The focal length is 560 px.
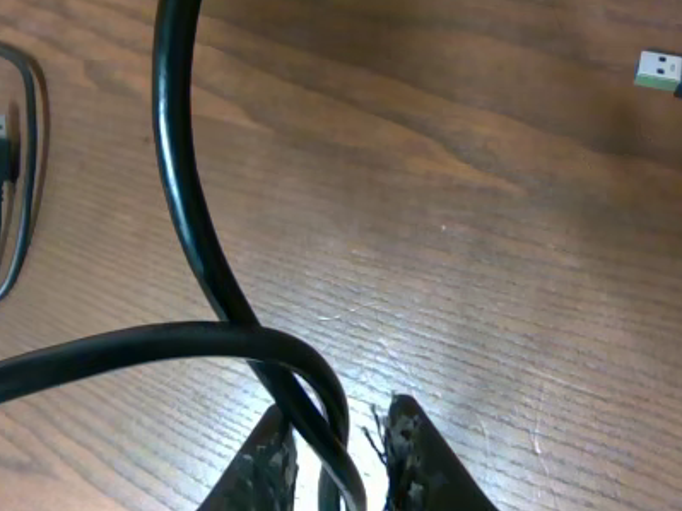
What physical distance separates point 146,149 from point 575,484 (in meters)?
0.214

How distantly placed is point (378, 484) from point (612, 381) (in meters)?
0.088

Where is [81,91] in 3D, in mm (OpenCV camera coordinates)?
(-124, -78, 260)

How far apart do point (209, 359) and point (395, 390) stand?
8.0 cm

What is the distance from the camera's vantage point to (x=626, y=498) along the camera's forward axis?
0.580ft

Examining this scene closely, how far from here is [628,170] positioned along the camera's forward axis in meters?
0.181

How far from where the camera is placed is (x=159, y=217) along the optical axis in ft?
0.791

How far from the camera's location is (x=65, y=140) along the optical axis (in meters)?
0.261

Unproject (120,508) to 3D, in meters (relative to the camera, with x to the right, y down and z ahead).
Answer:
(-0.098, 0.112, 0.241)

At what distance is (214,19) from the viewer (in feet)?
0.777

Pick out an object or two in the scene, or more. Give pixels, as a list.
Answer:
- black cable (197, 207)

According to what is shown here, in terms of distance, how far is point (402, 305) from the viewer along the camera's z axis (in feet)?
0.669

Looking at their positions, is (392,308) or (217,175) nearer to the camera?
(392,308)

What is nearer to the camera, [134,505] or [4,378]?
[4,378]

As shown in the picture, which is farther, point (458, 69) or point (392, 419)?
point (458, 69)

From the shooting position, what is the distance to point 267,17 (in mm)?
228

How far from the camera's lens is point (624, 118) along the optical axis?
182mm

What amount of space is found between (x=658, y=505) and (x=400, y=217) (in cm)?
12.4
